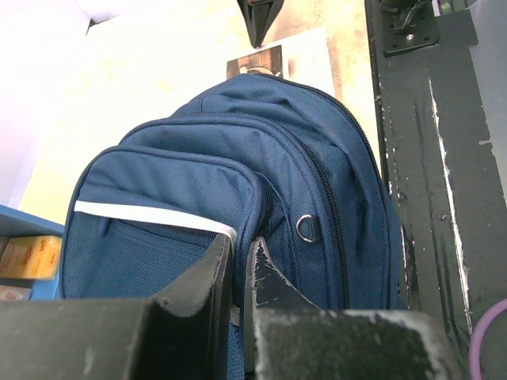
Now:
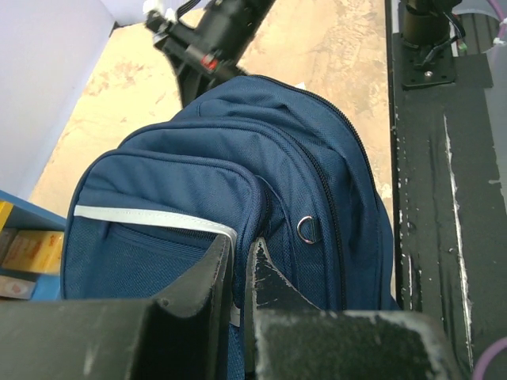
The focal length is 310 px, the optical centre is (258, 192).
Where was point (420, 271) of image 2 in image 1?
[413, 242]
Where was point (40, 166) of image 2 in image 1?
[28, 173]
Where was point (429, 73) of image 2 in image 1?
[411, 36]
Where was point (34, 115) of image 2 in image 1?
[16, 121]
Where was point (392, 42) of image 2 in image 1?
[371, 9]
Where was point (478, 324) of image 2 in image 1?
[476, 290]
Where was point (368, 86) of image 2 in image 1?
[349, 57]
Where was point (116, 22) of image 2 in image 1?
[92, 19]
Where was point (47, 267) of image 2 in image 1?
[39, 272]
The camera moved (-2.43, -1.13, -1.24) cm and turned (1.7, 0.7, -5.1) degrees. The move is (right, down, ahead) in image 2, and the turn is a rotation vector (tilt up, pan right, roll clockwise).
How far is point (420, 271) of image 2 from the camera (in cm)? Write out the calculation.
Same point in image 1: (413, 242)
Lens distortion: small
Corrected for the turn = (413, 242) rotated by (-1.7, -0.7, 5.1) degrees = (404, 265)
Parallax in x = 404 - 420 = -16 px
Pixels from centre = 404 - 258 = 146 px
Depth = (focal length × move right - pixels from centre × move ahead) / parallax = (310 × (-2.43) - 146 × (-1.24)) / (-16) = (-753.3 - (-181.04)) / (-16) = -572.26 / (-16) = 35.8 cm
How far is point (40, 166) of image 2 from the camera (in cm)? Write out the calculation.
Same point in image 1: (28, 173)
Lens distortion: small
Corrected for the turn = (28, 173) rotated by (-1.7, -0.7, 5.1) degrees = (25, 161)
Parallax in x = 25 - 40 = -15 px
Pixels from centre = 25 - 258 = -233 px
Depth = (focal length × move right - pixels from centre × move ahead) / parallax = (310 × (-2.43) - (-233) × (-1.24)) / (-15) = (-753.3 - 288.92) / (-15) = -1042.22 / (-15) = 69.5 cm
